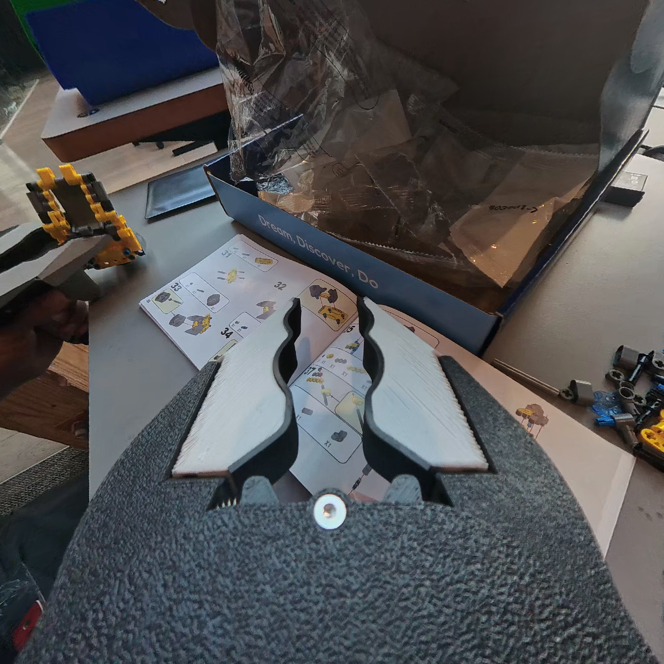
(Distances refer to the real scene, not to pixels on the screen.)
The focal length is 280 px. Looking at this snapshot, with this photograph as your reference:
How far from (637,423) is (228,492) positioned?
218mm

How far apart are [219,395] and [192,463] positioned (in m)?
0.020

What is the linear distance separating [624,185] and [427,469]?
1.167ft

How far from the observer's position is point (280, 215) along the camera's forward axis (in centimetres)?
24.8

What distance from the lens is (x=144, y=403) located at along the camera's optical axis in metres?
0.219

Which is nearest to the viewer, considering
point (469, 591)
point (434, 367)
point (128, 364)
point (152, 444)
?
point (469, 591)

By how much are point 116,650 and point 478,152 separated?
294mm

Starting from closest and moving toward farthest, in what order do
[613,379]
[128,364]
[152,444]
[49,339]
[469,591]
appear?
[469,591]
[152,444]
[613,379]
[128,364]
[49,339]

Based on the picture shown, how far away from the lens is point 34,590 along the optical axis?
259 millimetres

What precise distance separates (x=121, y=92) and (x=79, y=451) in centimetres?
104.2

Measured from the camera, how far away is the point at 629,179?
0.872 ft

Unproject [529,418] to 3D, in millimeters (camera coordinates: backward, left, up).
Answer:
(-167, -116, -51)

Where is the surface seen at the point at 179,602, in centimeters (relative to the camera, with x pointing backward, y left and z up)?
(-4.1, 2.2, -3.9)

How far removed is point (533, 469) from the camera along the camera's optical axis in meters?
0.063

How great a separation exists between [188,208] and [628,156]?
1.459 feet

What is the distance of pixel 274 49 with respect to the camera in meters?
0.210

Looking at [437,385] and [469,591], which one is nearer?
[469,591]

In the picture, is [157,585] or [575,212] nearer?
[157,585]

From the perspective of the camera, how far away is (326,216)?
23.4 centimetres

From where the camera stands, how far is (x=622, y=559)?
0.133 m

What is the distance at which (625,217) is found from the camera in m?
0.255

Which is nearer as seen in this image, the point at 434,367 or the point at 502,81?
the point at 434,367

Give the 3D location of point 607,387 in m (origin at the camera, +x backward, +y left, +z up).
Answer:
(-0.177, -0.171, -0.035)
